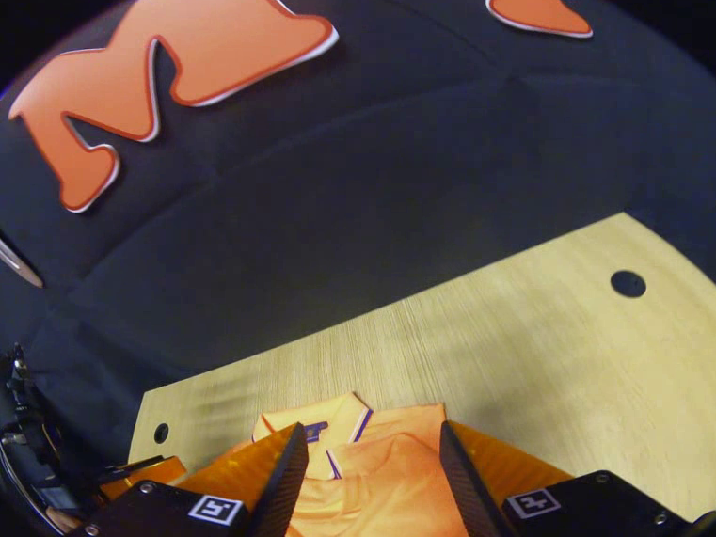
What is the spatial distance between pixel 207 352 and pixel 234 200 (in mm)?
323

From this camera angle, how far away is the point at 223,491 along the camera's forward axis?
6.8 centimetres

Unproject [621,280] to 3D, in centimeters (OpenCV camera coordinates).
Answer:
(34.9, 0.3, 28.7)

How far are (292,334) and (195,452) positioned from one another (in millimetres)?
281

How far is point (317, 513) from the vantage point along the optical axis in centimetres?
21.0

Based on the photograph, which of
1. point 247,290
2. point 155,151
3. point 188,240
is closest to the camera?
point 155,151

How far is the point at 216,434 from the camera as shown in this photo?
35.5 centimetres

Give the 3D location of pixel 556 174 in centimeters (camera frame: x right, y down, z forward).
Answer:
(24.7, -14.4, 30.5)

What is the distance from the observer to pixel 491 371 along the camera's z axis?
28.8cm

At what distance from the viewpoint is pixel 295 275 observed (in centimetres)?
37.4

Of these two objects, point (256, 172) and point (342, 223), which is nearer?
point (256, 172)

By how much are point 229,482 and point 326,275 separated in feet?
1.035

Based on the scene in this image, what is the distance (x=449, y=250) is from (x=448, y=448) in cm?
30.7

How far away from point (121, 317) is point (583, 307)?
2.214ft

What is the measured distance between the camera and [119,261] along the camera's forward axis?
308mm

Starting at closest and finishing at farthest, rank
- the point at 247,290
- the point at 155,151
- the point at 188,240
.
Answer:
the point at 155,151
the point at 188,240
the point at 247,290

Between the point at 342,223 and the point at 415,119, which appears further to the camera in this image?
the point at 342,223

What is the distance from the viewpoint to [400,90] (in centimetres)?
23.1

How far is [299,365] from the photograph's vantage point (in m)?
0.417

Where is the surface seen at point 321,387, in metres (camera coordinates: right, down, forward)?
(-0.049, 0.178, 0.367)

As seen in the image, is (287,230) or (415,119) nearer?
(415,119)

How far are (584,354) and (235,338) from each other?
484mm

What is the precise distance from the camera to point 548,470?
2.71 inches
